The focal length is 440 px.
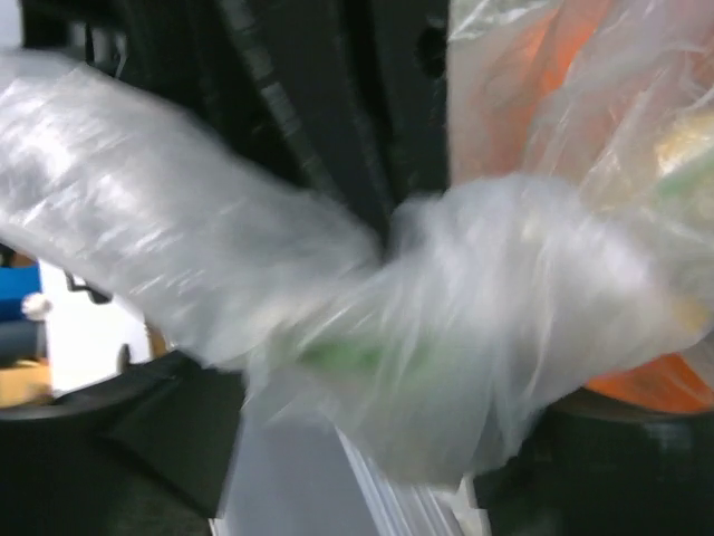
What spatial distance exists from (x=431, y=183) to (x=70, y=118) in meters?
0.070

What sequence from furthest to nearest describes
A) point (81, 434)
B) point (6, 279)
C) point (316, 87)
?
point (6, 279), point (316, 87), point (81, 434)

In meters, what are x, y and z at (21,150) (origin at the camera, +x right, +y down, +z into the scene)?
(-0.062, -0.021, 0.078)

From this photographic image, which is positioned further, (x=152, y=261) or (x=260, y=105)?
(x=260, y=105)

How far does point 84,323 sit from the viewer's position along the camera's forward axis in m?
2.064

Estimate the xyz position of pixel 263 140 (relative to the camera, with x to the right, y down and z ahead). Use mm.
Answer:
(-24, -30, 104)

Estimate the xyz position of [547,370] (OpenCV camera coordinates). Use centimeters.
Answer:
(3.4, 2.0, 8.2)

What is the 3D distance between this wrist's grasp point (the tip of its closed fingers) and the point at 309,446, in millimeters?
388

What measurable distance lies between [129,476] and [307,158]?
63mm

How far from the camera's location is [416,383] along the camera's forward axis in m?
0.079

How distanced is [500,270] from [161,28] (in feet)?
0.263

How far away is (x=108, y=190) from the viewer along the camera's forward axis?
0.259 feet

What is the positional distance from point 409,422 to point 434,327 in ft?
0.065

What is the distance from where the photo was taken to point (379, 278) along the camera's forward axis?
0.082m

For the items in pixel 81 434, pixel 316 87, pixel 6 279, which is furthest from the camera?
pixel 6 279

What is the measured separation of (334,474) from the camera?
45.1 cm

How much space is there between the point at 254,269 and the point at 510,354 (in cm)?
5.0

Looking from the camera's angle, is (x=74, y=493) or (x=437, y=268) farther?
(x=437, y=268)

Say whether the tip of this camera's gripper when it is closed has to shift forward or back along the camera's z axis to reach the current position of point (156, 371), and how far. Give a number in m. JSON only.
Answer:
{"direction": "back", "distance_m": 0.057}

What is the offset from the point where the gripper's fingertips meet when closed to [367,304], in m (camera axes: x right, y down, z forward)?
(0.006, -0.012, -0.070)

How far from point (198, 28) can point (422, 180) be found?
0.053 metres

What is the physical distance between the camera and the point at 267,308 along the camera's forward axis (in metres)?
0.080

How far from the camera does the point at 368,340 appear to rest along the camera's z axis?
0.079 m

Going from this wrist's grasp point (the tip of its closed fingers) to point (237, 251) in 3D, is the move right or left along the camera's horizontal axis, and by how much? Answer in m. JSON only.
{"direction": "left", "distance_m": 0.019}

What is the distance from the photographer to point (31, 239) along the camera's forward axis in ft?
0.260

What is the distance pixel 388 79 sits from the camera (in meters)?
0.086
